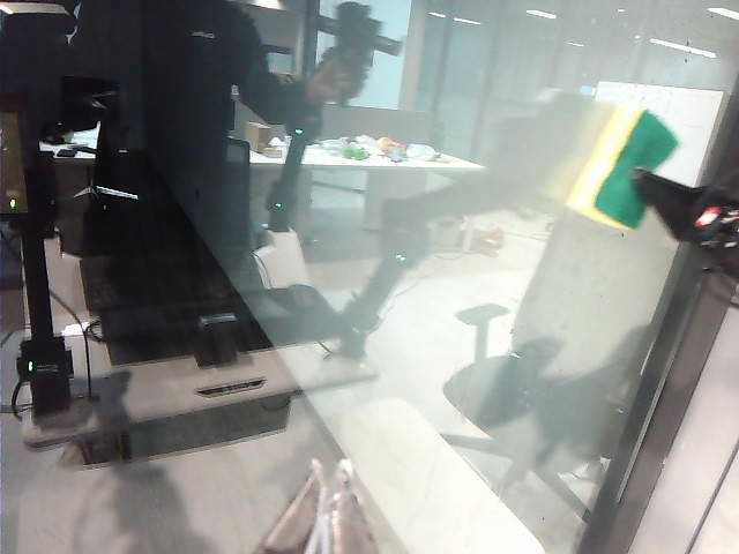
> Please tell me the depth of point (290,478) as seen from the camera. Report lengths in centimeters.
It's roughly 92 centimeters from the lens.
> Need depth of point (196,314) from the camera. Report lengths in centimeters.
Depth: 120 centimeters.
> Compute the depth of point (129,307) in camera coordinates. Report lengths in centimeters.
Somewhere near 125 centimeters.
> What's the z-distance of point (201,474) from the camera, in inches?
36 inches from the camera.
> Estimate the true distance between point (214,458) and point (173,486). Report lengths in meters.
Roughly 0.08 meters in a straight line.
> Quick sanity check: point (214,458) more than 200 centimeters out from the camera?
no
